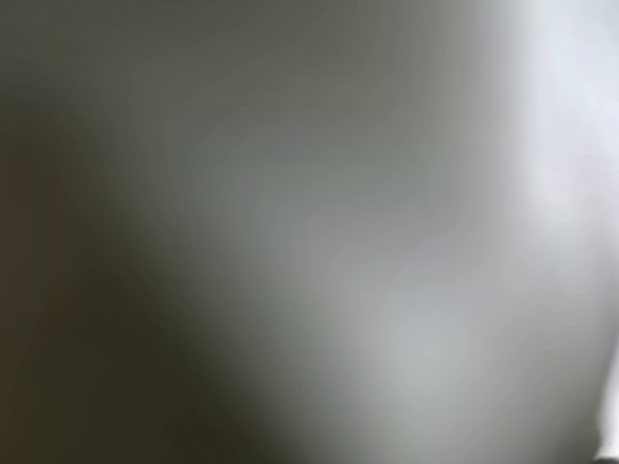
1. Can you see whether pixel (118, 8) or pixel (443, 136) is farther from the camera?
pixel (443, 136)
2. I need the actual distance from pixel (146, 362) to pixel (331, 372), not the on-screen one. (Unit: inches) No need to be exact.
3
3. Let me check the distance from pixel (109, 445) to pixel (107, 72). (Unit: inches) No need to be exact.
5
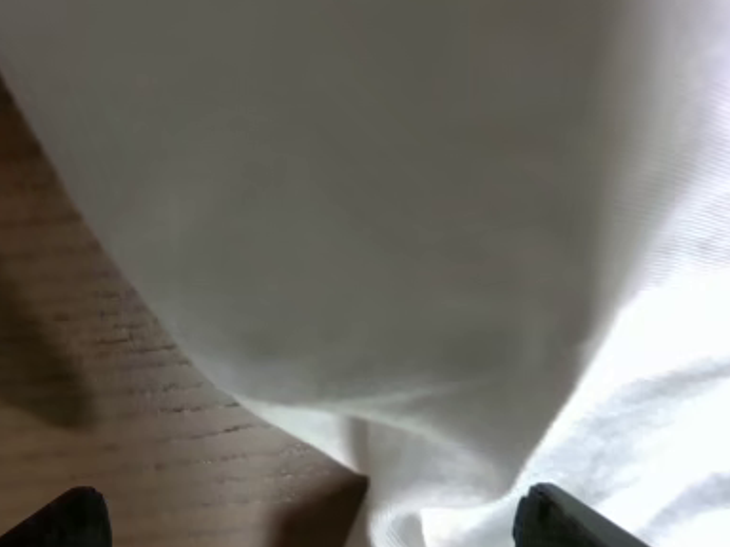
4. Can you see whether pixel (168, 466) or pixel (641, 4) is farther from the camera?
pixel (168, 466)
5. I need the actual distance from pixel (664, 44) to pixel (23, 527), not the on-screen one. (Unit: inches) No need to be exact.
4
6. Let me check the distance from pixel (641, 4) to pixel (168, 466). (Unit: inches) No need to be exact.
4
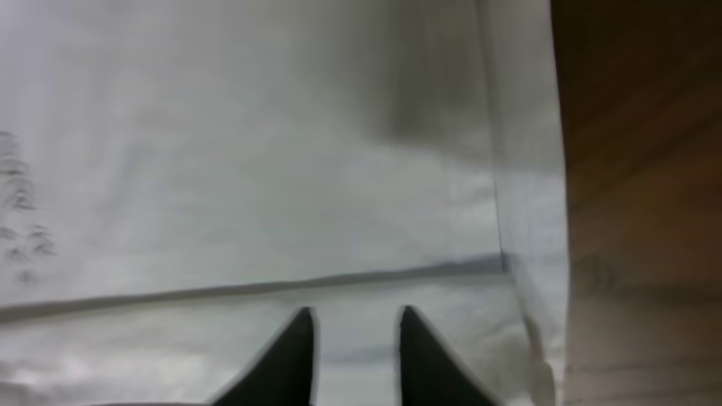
7. Can you see whether pixel (399, 35) or pixel (25, 32) is farther from the camera?
pixel (25, 32)
8. I need the actual distance from pixel (399, 35) to pixel (398, 296), not the on-screen one. (Unit: inches) No need to be exact.
4
9. Let me check the distance from pixel (597, 111) to pixel (25, 32). (Unit: inches) No need to be exact.
10
